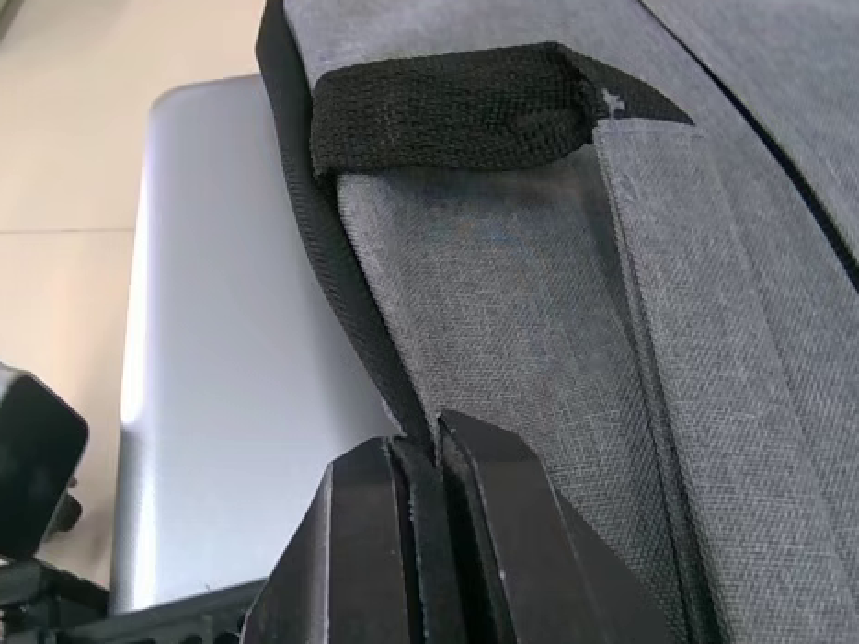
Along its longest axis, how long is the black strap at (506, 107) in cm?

6.3 centimetres

